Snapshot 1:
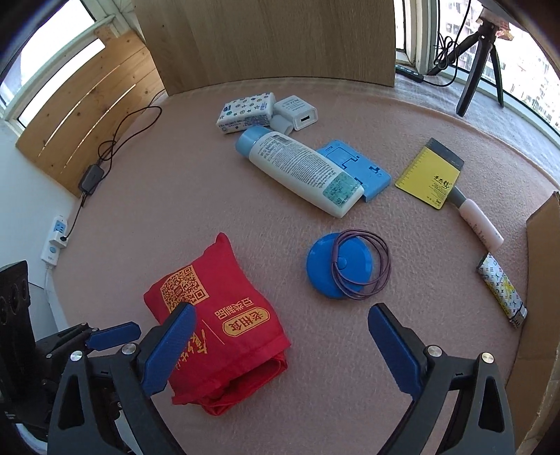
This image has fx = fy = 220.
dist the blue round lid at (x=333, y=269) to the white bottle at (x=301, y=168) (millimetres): 91
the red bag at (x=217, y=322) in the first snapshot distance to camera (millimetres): 125
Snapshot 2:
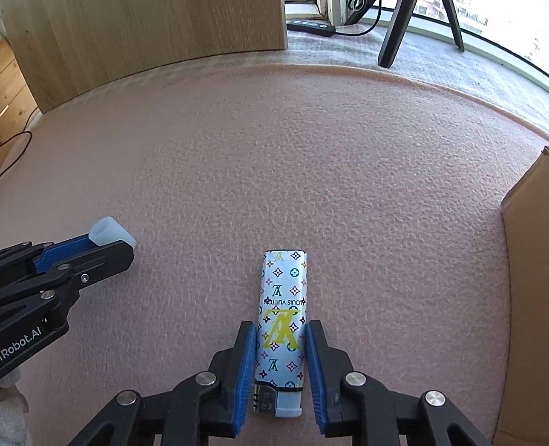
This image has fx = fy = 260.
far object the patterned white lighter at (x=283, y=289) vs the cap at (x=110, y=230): cap
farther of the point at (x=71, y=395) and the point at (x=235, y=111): point at (x=235, y=111)
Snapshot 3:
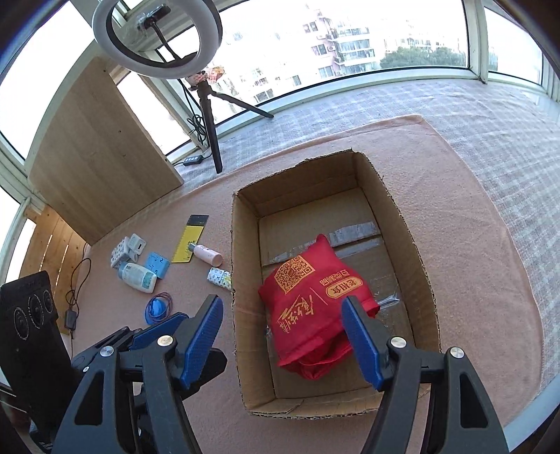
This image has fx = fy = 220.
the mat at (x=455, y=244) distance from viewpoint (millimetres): 196
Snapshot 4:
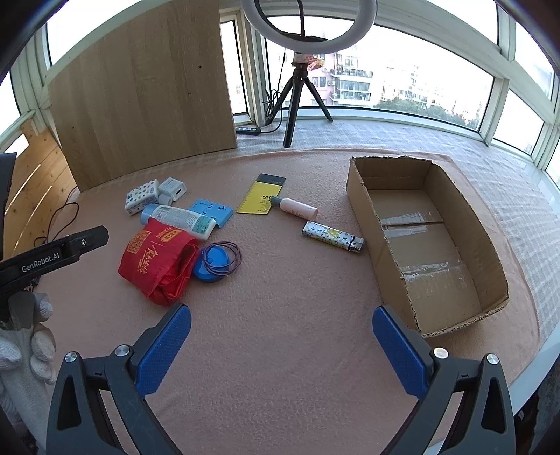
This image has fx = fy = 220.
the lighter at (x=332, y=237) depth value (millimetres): 276
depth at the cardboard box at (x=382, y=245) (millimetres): 215
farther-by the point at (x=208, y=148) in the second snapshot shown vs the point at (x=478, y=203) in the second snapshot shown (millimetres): 52
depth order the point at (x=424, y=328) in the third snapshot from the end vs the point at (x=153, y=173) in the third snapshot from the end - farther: point at (x=153, y=173) in the third snapshot from the end
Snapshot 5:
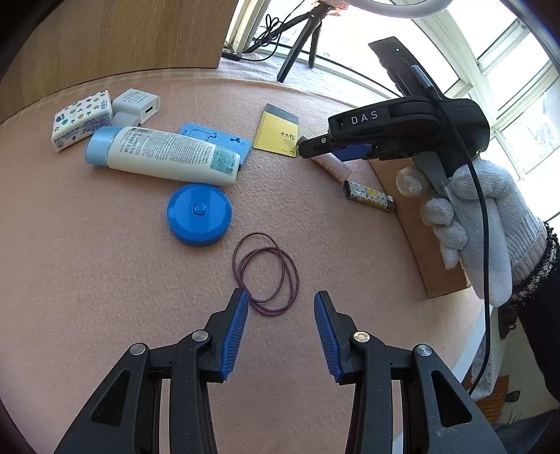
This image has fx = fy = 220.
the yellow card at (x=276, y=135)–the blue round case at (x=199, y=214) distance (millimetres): 146
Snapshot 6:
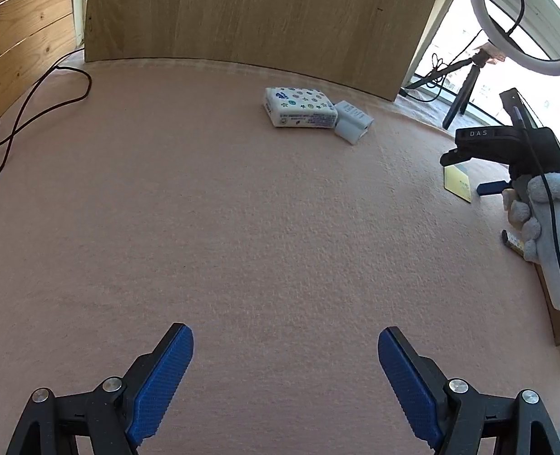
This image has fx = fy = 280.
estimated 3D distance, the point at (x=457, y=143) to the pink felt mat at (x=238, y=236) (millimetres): 261
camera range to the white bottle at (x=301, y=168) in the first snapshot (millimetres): 179
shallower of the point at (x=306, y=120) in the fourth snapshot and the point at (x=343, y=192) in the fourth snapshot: point at (x=343, y=192) in the fourth snapshot
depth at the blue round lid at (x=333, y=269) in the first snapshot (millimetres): 149
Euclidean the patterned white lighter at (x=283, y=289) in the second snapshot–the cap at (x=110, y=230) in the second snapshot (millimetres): 112
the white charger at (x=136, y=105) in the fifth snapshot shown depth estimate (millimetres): 152
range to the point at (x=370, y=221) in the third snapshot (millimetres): 245
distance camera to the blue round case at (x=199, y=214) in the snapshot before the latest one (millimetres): 148
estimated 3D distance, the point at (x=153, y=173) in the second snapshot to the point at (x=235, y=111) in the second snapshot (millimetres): 84
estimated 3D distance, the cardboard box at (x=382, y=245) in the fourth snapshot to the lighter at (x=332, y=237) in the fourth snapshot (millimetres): 74
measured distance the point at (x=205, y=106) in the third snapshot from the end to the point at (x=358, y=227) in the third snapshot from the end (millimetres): 391
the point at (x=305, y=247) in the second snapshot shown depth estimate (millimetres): 142
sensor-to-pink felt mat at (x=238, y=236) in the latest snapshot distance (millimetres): 209
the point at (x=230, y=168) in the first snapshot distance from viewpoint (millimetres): 238
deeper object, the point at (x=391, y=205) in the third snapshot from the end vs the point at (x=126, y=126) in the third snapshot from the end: point at (x=126, y=126) in the third snapshot from the end
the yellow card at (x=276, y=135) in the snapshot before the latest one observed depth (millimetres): 234
